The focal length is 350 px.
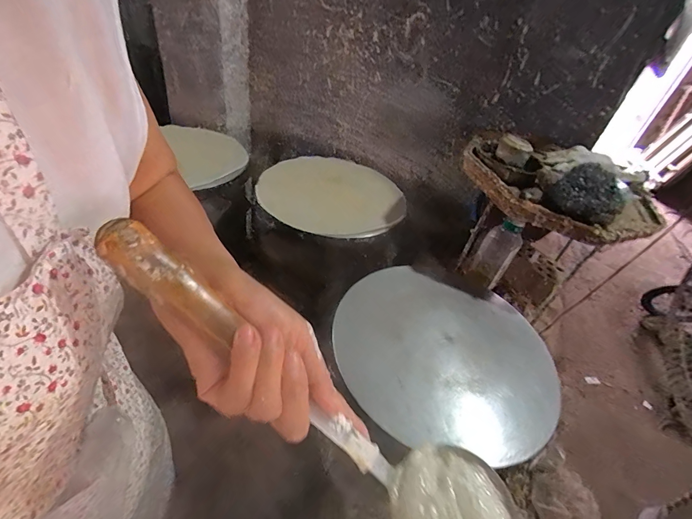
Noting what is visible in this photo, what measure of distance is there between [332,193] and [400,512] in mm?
777

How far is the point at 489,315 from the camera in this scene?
0.669 m

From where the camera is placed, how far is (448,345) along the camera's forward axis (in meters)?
0.593

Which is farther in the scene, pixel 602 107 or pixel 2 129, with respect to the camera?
pixel 602 107

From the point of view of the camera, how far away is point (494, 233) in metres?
0.848

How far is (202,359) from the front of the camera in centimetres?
22.2

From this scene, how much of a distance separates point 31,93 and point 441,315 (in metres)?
0.599

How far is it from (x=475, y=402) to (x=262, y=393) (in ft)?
1.381

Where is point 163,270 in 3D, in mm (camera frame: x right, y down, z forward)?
(-104, 6, 200)

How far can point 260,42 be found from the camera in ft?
3.700

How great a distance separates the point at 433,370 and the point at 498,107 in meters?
0.720

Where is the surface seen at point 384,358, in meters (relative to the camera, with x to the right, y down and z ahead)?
(0.061, 0.157, 0.562)

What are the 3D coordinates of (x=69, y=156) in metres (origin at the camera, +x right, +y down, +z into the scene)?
(-0.154, -0.057, 0.197)

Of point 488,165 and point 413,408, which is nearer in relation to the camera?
point 413,408

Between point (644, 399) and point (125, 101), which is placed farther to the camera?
point (644, 399)

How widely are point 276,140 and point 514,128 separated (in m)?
0.776

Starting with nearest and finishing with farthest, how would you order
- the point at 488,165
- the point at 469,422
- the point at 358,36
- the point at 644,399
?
the point at 469,422 < the point at 488,165 < the point at 358,36 < the point at 644,399

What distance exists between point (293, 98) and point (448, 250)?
0.720m

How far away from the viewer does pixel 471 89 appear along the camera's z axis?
0.942 meters

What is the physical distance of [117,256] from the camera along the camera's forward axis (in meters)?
0.189

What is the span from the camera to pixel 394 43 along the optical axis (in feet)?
3.123

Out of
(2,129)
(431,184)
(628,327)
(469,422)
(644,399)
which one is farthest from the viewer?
(628,327)

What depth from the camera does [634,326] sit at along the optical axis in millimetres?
2206
